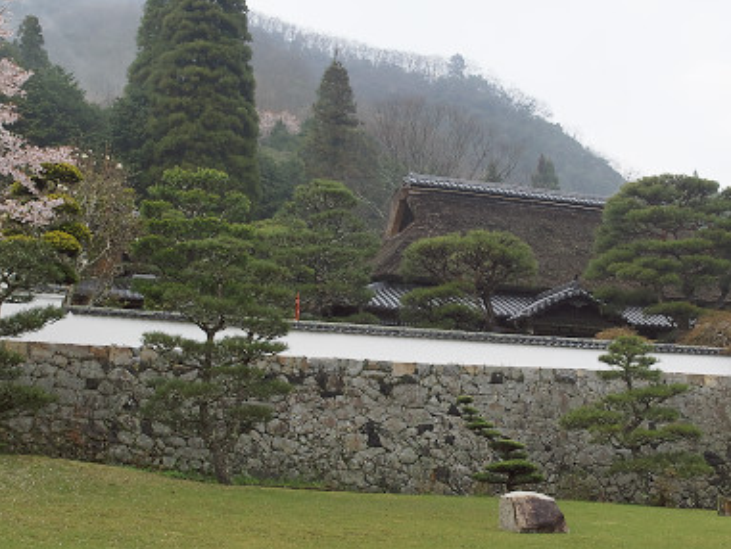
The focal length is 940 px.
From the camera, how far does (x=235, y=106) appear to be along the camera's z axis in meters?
26.0

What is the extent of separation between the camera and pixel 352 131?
34.1m

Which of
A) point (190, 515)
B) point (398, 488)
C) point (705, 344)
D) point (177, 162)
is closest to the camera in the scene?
point (190, 515)

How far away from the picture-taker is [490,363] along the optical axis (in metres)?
15.5

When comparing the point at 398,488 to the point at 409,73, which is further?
the point at 409,73

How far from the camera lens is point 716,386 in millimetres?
15858

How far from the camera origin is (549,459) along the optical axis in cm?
1519

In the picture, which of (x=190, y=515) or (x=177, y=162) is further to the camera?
(x=177, y=162)

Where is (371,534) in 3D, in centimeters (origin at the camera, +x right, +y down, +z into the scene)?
(6, 229, 826)

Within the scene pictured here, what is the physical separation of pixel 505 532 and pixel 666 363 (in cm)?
789

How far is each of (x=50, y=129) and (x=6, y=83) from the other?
59.7 ft

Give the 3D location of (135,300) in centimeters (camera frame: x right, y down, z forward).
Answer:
(-496, 57, 2098)

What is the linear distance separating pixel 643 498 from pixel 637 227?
7.36m

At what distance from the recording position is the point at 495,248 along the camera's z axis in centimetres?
1837

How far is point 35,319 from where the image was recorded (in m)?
11.0

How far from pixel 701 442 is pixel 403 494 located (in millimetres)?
5360

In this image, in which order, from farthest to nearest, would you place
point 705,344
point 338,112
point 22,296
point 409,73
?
1. point 409,73
2. point 338,112
3. point 705,344
4. point 22,296

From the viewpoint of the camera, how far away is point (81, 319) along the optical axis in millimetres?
14116

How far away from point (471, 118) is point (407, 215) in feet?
67.3

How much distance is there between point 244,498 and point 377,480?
439 centimetres

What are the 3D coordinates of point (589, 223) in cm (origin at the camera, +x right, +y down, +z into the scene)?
(603, -137, 2485)

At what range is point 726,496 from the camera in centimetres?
1549
